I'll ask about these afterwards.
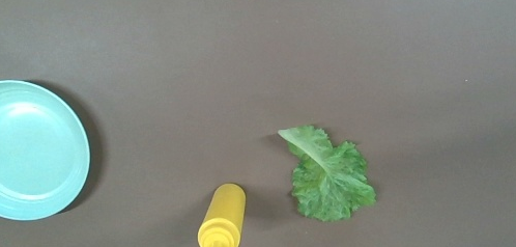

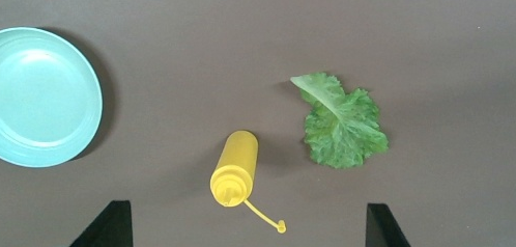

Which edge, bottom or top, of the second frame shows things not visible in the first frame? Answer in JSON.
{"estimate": "bottom"}
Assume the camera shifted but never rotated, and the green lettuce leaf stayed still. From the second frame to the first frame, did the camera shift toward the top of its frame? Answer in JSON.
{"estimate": "yes"}
